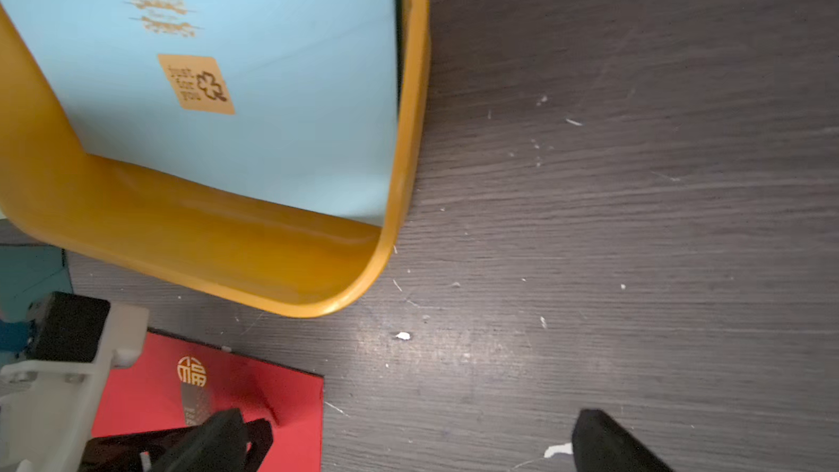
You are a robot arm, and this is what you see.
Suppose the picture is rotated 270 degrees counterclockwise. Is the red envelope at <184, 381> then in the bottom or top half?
top
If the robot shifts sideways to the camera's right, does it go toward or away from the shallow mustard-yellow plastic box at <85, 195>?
away from
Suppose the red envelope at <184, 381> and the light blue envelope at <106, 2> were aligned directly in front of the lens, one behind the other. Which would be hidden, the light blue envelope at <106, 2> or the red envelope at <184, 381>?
the red envelope
